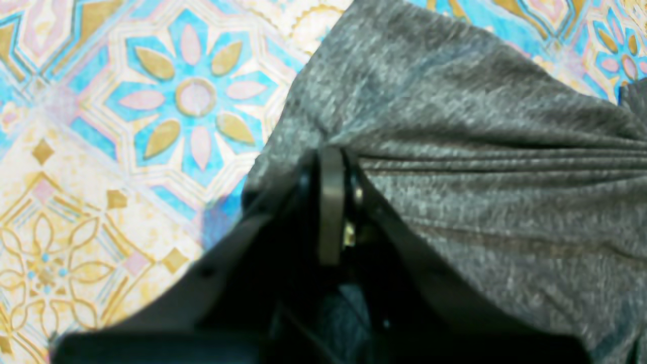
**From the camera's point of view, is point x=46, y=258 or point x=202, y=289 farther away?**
Point x=46, y=258

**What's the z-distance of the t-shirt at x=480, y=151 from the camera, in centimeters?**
14.6 centimetres

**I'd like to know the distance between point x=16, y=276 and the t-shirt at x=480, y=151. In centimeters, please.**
22.8 centimetres

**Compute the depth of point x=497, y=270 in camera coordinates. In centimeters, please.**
14.2 centimetres

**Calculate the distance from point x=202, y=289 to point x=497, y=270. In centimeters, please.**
14.4 centimetres

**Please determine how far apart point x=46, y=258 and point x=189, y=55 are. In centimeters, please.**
11.4 centimetres

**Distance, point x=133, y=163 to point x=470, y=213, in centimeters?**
17.0 centimetres

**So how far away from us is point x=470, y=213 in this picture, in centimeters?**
14.4 centimetres

